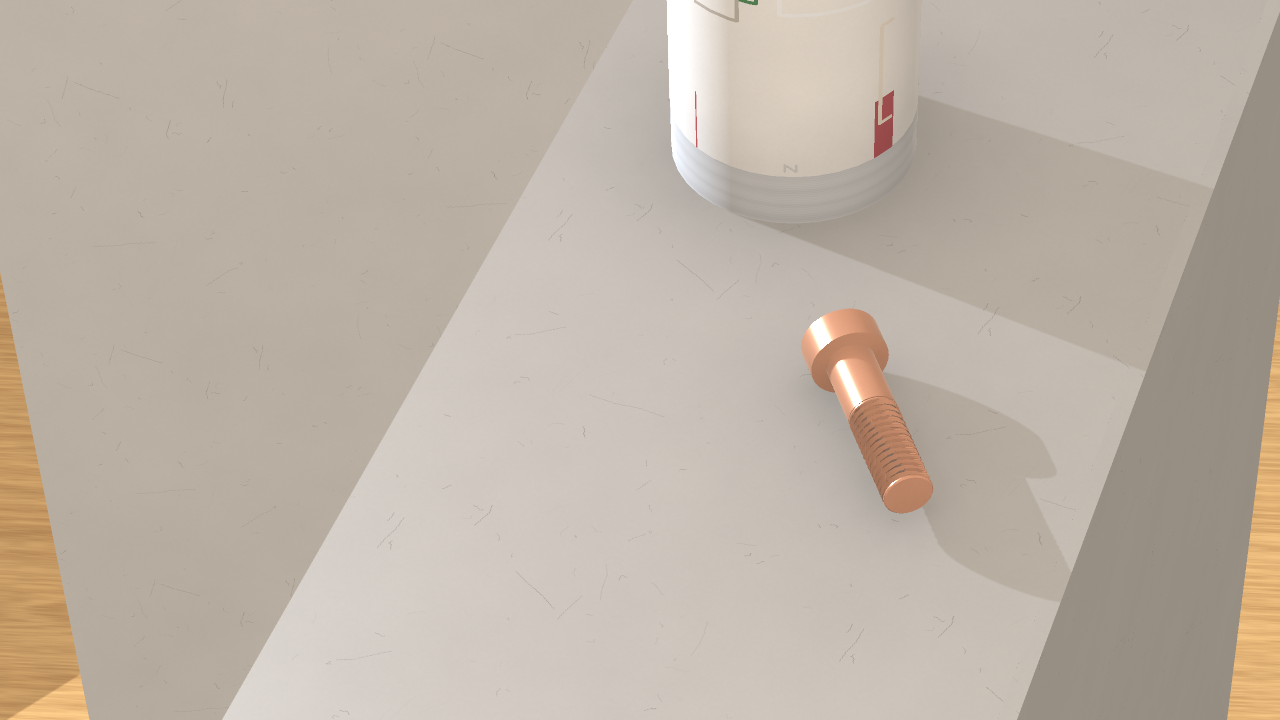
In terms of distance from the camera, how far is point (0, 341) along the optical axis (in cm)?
288.9

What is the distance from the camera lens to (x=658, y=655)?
0.799m

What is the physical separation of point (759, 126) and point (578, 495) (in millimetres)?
106

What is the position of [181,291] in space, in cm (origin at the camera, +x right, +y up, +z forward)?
(-14.2, 2.1, 114.4)

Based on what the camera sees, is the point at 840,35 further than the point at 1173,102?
No

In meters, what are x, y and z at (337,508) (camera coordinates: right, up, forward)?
(-0.099, -0.049, 1.218)

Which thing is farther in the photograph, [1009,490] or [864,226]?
[864,226]

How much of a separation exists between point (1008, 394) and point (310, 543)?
42.4 centimetres

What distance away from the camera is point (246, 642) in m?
1.256

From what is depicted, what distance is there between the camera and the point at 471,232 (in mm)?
1143

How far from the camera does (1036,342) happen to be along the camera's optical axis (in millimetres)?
866

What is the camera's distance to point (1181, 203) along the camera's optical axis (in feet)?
2.953

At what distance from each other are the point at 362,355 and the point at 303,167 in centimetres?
8.1

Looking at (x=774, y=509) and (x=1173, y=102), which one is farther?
(x=1173, y=102)

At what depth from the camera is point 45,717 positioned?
8.555ft

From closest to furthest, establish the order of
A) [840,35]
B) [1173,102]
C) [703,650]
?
[703,650]
[840,35]
[1173,102]

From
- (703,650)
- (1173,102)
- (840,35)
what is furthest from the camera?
(1173,102)

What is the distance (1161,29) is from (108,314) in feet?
1.195

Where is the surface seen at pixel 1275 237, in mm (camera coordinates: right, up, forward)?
(182, 35, 1059)

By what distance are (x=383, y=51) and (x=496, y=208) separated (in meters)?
0.072

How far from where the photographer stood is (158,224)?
1124 mm

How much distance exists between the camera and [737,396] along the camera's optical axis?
85.6 centimetres

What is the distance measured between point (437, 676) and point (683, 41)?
17.5 cm
